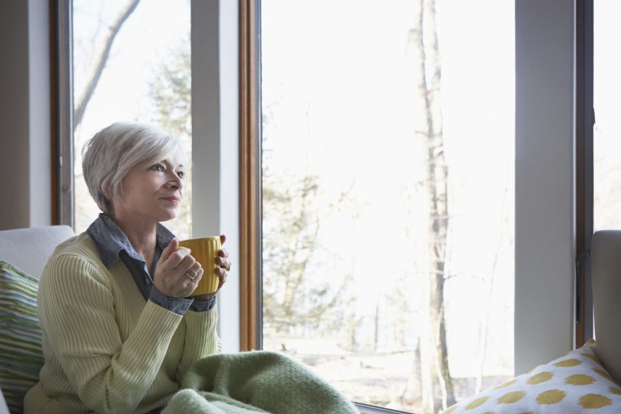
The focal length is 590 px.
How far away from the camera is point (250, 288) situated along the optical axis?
2.06 meters

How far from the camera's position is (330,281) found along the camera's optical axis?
190 centimetres

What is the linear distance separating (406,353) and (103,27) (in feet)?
5.85

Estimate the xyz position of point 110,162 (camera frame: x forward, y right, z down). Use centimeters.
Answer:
(145, -49, -11)

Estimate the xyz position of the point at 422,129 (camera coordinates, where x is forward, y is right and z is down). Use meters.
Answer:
(1.72, 0.33, -0.23)

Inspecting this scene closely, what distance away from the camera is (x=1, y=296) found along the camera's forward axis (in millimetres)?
1434

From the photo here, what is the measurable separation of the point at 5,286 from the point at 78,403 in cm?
36

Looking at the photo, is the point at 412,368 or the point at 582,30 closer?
the point at 582,30

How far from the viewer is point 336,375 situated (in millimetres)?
1897

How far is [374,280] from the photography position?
1.82m

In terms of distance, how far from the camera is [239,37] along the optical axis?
2.06m

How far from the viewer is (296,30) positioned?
6.47 ft

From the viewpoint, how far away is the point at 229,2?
202 cm

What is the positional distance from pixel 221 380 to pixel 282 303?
26.1 inches

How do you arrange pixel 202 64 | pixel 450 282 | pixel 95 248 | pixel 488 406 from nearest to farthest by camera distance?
1. pixel 488 406
2. pixel 95 248
3. pixel 450 282
4. pixel 202 64

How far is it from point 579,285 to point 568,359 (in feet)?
0.78

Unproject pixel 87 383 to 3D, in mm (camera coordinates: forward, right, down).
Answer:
(1227, -461, 365)

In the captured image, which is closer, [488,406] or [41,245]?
[488,406]

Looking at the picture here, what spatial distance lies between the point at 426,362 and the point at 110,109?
1.60 m

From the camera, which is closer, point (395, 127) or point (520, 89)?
point (520, 89)

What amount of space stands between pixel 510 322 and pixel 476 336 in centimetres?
10

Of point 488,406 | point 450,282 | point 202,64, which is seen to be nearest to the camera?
point 488,406

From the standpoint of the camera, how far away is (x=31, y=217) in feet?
8.24
